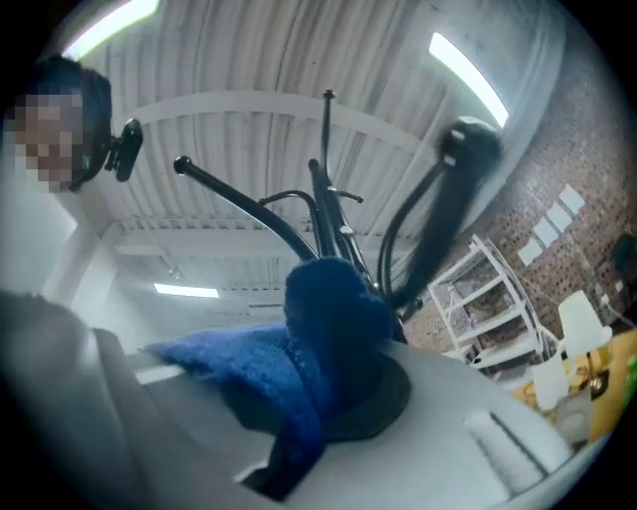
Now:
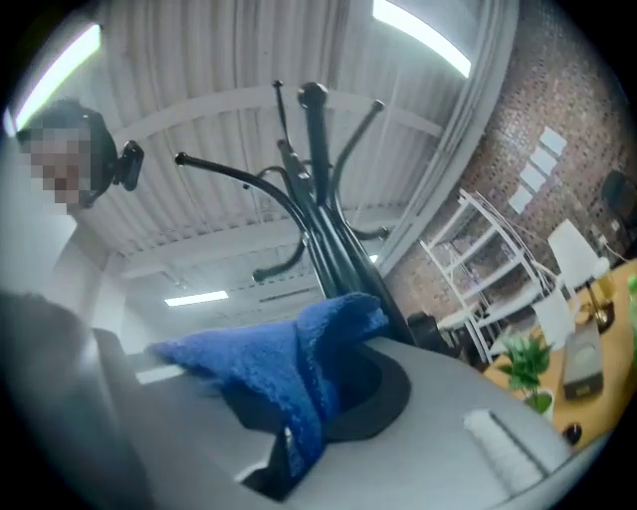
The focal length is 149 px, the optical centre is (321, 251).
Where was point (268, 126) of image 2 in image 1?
[298, 138]
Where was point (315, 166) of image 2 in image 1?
moved
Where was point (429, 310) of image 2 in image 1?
[420, 345]
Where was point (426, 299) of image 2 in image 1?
[419, 334]
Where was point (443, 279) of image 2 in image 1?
[439, 318]
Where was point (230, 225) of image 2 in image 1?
[236, 226]
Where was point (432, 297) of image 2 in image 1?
[425, 333]
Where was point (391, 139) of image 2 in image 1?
[413, 173]
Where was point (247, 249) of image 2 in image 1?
[248, 254]
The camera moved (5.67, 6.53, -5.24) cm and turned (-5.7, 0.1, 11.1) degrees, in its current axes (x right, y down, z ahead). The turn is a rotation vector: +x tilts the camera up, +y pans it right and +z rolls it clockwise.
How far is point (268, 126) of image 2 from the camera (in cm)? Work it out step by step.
Match in image 1: (298, 138)
Lens distortion: too large to triangulate
Estimated depth ≈ 118.7 cm
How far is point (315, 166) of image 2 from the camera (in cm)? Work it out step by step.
Match in image 1: it moved, so can't triangulate
Estimated depth ≈ 11.7 cm
